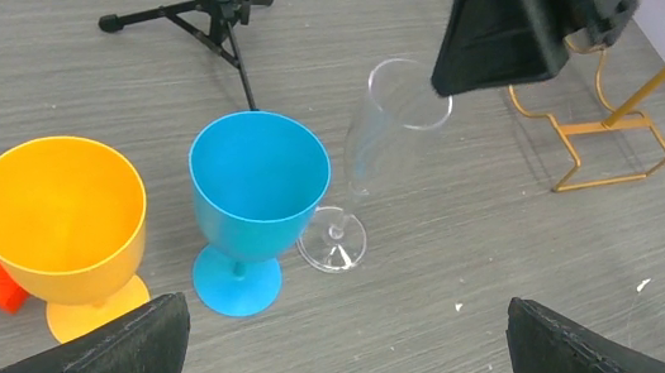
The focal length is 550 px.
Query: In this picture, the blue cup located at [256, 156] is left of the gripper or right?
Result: left
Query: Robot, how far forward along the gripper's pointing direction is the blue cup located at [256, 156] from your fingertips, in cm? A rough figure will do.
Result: approximately 21 centimetres
